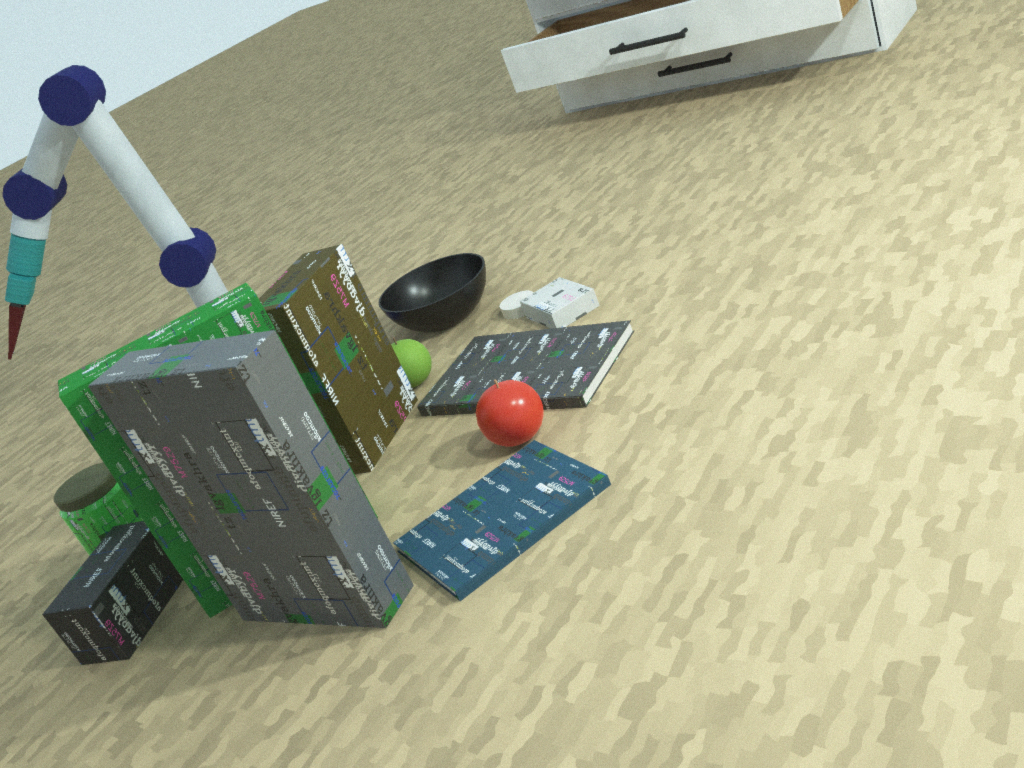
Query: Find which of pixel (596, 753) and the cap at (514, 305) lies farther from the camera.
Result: The cap at (514, 305)
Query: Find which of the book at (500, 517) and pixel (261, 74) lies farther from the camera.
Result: Pixel (261, 74)
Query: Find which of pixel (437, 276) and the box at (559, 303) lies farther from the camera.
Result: Pixel (437, 276)
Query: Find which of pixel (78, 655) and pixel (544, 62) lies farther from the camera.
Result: Pixel (544, 62)
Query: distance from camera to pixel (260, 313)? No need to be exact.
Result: ~0.98 m
